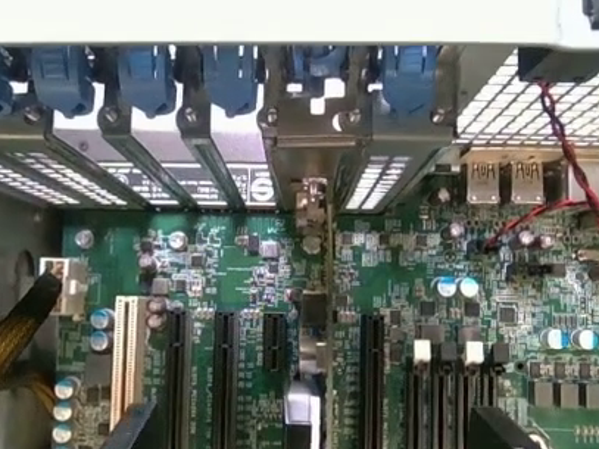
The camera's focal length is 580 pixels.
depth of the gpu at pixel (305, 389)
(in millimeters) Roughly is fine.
177 millimeters

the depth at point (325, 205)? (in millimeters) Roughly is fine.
185 millimeters

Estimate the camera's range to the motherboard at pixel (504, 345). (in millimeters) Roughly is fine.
227 millimeters

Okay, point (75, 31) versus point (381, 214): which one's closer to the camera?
point (75, 31)

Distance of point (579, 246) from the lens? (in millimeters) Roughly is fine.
252 millimeters

